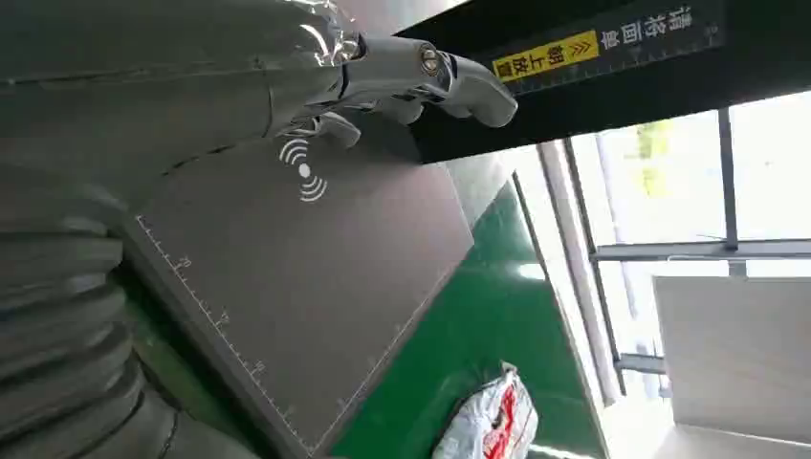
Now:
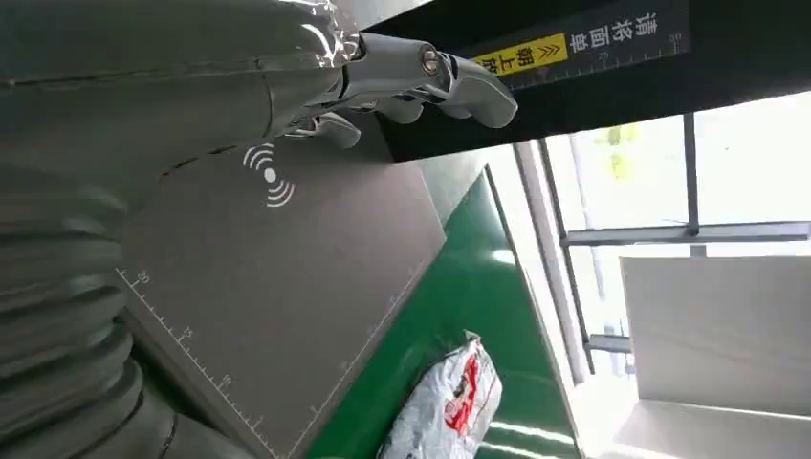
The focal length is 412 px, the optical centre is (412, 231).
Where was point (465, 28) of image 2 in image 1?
[495, 29]
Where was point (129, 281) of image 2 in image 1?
[172, 264]
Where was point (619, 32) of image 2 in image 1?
[652, 27]
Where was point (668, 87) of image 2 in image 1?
[703, 81]
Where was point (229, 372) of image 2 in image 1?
[261, 359]
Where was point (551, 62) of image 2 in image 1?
[582, 60]
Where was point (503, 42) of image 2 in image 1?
[534, 41]
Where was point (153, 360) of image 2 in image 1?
[191, 343]
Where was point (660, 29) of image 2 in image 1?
[694, 22]
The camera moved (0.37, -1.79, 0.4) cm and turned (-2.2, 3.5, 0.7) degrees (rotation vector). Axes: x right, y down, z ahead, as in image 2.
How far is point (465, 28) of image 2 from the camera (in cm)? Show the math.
In image 1: (495, 29)
Lens distortion: small
Corrected for the turn = (495, 29) rotated by (2.2, -3.5, -0.7) degrees = (468, 10)
Parallax in y = 10 − 28 = -18 px
Pixels from centre = 10 − 231 = -221 px
Depth = (focal length × move down − pixels from centre × move ahead) ÷ parallax = (412 × (-1.79) − (-221) × 0.4) ÷ (-18) = (-737.48 − (-88.4)) ÷ (-18) = -649.08 ÷ (-18) = 36.1 cm
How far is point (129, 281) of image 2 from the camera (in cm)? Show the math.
In image 1: (172, 264)
Lens distortion: small
Corrected for the turn = (172, 264) rotated by (2.2, -3.5, -0.7) degrees = (138, 252)
Parallax in y = 252 − 281 = -29 px
Pixels from centre = 252 − 231 = 21 px
Depth = (focal length × move down − pixels from centre × move ahead) ÷ parallax = (412 × (-1.79) − 21 × 0.4) ÷ (-29) = (-737.48 − 8.4) ÷ (-29) = -745.88 ÷ (-29) = 25.7 cm
